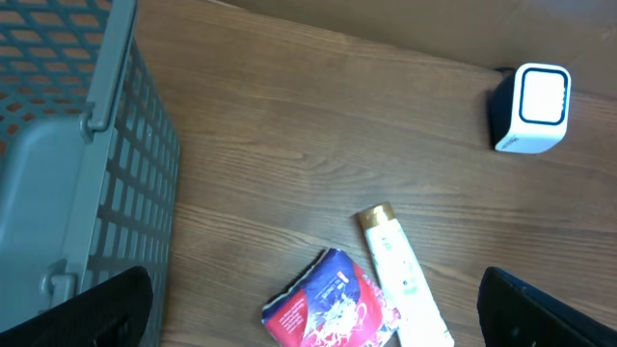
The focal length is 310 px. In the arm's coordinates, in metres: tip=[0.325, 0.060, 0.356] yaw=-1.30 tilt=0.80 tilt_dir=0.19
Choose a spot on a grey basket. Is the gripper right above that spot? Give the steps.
Grey basket: pixel (91, 145)
Spot straight below the gripper: (286, 284)
Offset right in the image ≈ -0.138 m
Offset up in the image ≈ 0.086 m
Image right, in the arm's axes = (cos(yaw), sin(yaw)) = (cos(-1.30), sin(-1.30)) = (0.267, -0.964)
Image up, in the arm's axes = (-sin(yaw), cos(yaw)) = (0.964, 0.267)
Move = offset right · image right + offset up · image up = -0.138 · (0.267, -0.964) + 0.086 · (0.964, 0.267) = (0.046, 0.156) m
New position = tip + move = (0.325, 0.060) + (0.046, 0.156) = (0.371, 0.216) m
Distance to move = √(0.046² + 0.156²) = 0.163 m
Lined up (within 0.02 m)? 0.163 ≥ 0.02, so no
